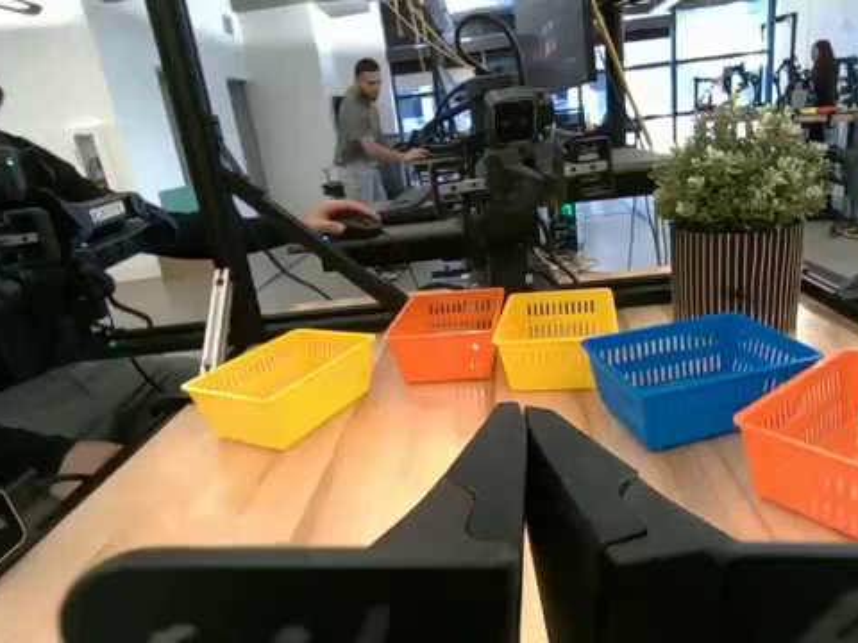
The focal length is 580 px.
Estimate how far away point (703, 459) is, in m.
0.42
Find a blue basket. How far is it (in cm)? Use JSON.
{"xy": [683, 350], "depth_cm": 53.3}
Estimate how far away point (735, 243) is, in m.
0.57
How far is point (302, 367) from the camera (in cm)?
64.0
